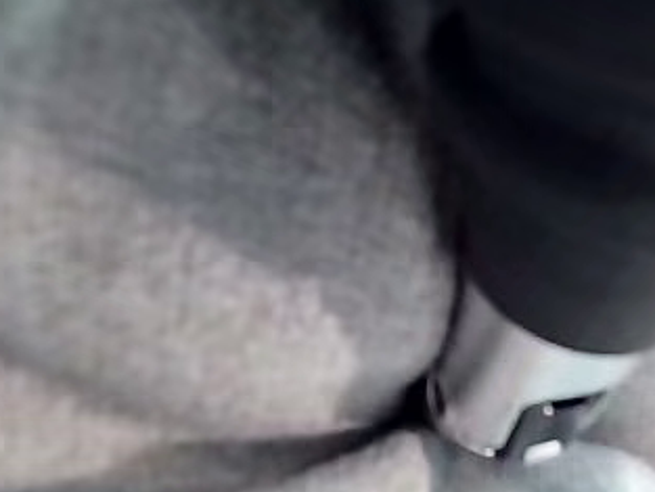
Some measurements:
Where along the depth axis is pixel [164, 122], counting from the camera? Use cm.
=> Somewhere near 7.7cm.
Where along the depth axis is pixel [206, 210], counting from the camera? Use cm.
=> Somewhere near 7.8cm.
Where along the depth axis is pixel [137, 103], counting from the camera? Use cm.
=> Somewhere near 7.7cm.
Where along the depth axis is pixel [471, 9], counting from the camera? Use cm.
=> Somewhere near 5.5cm.
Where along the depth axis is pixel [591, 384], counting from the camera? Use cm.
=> Somewhere near 7.5cm.
